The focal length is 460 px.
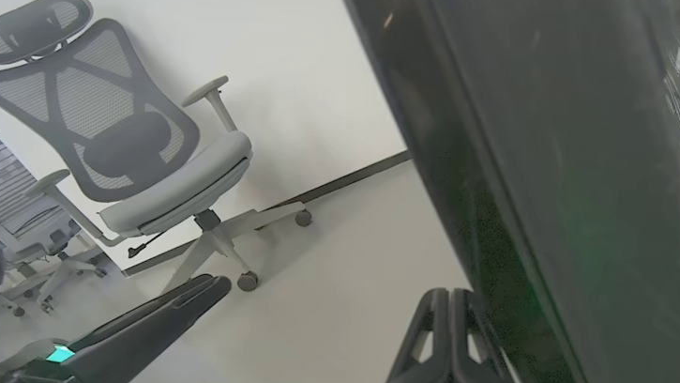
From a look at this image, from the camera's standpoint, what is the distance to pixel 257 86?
68.18 inches

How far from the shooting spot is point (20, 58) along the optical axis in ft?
5.33

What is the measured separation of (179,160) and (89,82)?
358 millimetres

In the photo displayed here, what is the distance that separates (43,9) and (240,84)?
58.8 centimetres

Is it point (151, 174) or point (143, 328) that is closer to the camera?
point (143, 328)

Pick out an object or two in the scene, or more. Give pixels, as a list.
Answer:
- door (567, 218)

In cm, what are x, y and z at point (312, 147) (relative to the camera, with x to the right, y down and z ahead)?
(-9.1, -16.2, 180.3)

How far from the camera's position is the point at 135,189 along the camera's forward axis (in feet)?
5.78

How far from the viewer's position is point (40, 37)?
1628mm

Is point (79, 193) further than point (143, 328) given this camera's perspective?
Yes

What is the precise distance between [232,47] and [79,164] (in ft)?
2.06

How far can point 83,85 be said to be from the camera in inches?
66.93

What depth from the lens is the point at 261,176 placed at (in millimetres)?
1932

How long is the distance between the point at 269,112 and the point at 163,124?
36.0 cm

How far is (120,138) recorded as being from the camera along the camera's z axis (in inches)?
68.43

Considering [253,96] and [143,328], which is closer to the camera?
[143,328]

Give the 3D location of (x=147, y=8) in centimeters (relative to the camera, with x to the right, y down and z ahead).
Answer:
(-61.1, -59.3, 169.3)

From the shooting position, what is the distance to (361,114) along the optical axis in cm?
167.6
